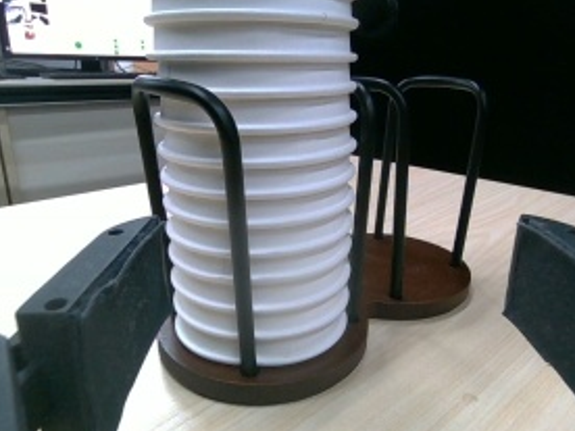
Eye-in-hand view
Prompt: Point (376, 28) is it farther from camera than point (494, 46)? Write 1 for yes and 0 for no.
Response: 1

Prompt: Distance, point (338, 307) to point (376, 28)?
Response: roughly 49.2 inches

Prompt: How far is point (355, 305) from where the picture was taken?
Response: roughly 9.1 inches

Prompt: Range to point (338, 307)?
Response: roughly 8.3 inches

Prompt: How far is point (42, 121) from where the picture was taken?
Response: roughly 52.8 inches

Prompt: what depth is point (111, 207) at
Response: roughly 18.0 inches

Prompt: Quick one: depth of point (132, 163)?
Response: roughly 60.2 inches

